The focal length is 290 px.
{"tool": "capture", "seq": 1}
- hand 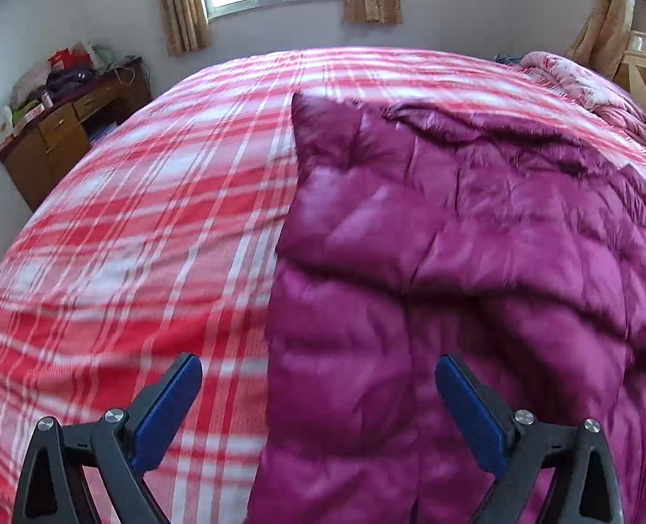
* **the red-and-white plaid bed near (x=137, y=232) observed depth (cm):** 22.1
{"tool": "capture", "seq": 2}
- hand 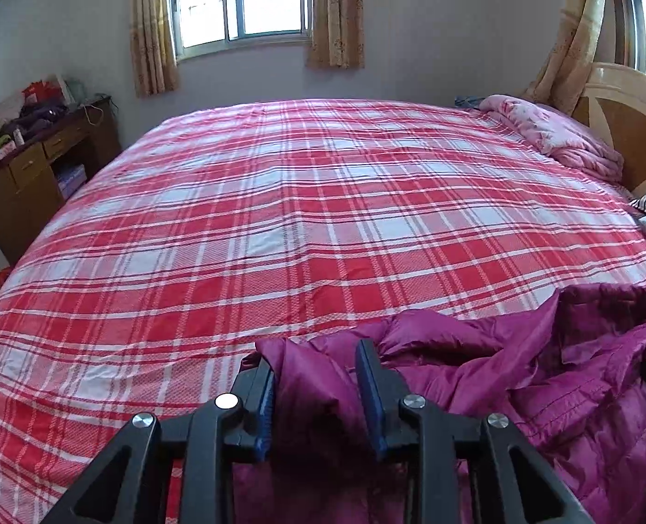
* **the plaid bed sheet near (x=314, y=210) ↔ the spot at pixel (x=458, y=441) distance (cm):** 34.7
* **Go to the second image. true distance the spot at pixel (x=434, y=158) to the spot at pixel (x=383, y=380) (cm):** 56.9
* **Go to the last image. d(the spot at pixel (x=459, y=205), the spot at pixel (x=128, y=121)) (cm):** 234.2
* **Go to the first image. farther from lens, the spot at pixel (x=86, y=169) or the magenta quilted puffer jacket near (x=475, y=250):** spot at pixel (x=86, y=169)
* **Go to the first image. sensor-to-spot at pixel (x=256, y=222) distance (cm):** 21.2
